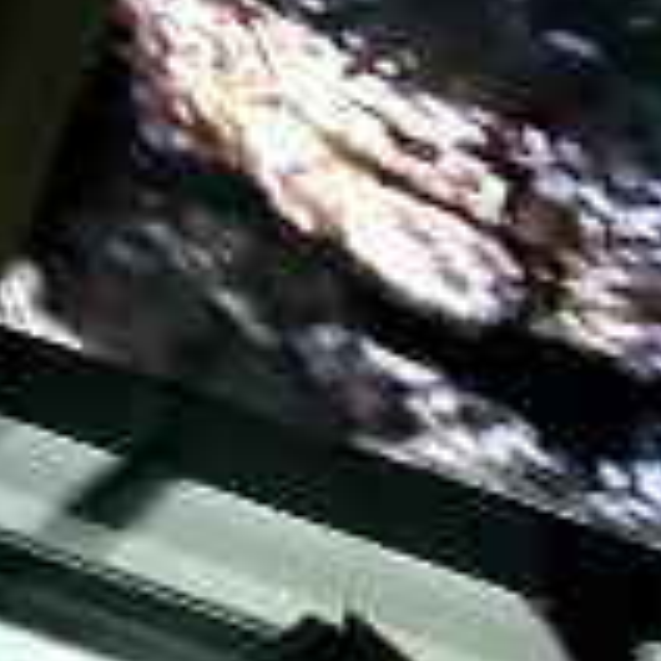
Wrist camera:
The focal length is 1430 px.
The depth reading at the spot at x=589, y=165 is 13in.
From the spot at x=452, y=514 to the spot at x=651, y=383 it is 2in.
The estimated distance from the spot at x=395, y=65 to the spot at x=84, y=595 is 6in.
